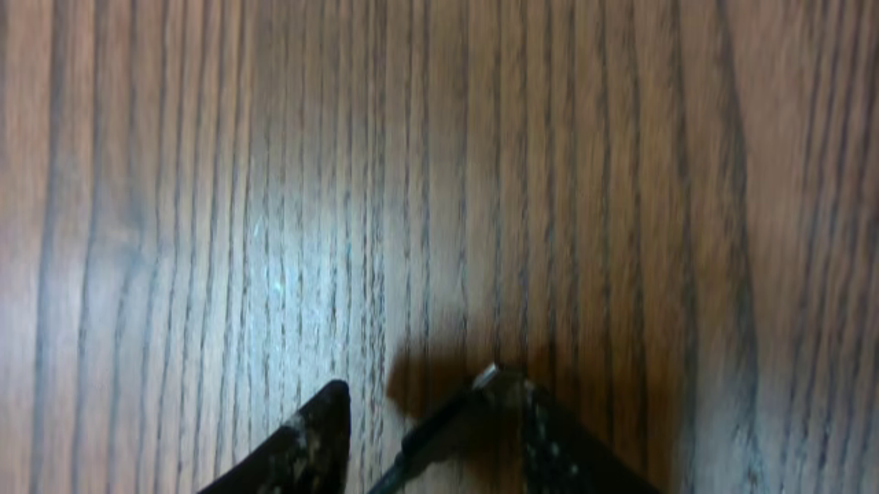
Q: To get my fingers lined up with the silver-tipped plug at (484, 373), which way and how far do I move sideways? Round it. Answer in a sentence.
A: Lining my fingers up with the silver-tipped plug at (484, 373) takes a sideways move of 1 cm to the right.
